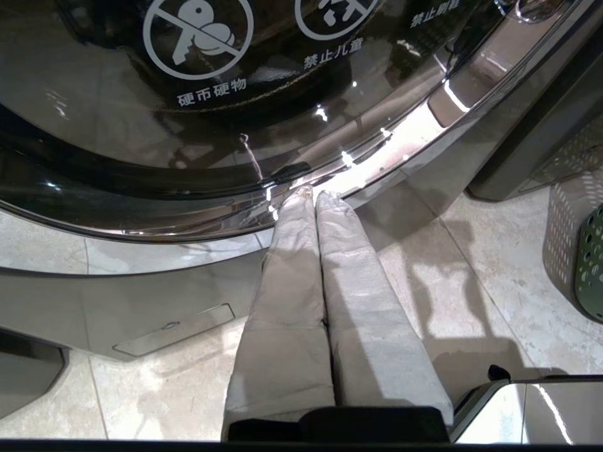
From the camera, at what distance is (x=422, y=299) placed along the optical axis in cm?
73.6

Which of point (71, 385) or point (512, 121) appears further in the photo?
point (71, 385)

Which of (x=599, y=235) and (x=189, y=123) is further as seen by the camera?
(x=599, y=235)

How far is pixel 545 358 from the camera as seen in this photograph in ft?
2.316

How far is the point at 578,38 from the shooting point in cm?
40.3

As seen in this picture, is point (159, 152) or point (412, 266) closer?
point (159, 152)

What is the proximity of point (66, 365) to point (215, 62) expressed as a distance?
0.642 meters

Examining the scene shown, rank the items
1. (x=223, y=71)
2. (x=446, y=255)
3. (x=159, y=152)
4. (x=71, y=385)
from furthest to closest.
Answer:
(x=446, y=255) → (x=71, y=385) → (x=159, y=152) → (x=223, y=71)

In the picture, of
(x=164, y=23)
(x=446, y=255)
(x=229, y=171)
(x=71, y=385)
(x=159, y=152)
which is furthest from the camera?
(x=446, y=255)

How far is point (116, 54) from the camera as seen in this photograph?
0.624 ft

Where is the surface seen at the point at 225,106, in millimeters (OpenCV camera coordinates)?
(-46, -72, 246)

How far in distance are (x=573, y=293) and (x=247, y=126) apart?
0.727 metres

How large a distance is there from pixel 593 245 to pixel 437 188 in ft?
1.102

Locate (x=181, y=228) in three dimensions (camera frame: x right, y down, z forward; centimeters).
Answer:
(-9.1, 0.2, 30.9)

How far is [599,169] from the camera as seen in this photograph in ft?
2.785

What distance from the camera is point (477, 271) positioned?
0.762m

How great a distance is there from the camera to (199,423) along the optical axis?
0.629m

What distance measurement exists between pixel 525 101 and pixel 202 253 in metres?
0.407

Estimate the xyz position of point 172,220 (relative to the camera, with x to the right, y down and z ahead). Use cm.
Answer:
(-9.7, -0.4, 30.4)

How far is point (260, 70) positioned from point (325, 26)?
0.138 ft

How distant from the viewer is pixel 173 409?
637mm

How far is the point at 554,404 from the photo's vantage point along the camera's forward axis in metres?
0.430

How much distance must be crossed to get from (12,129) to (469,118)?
0.347m
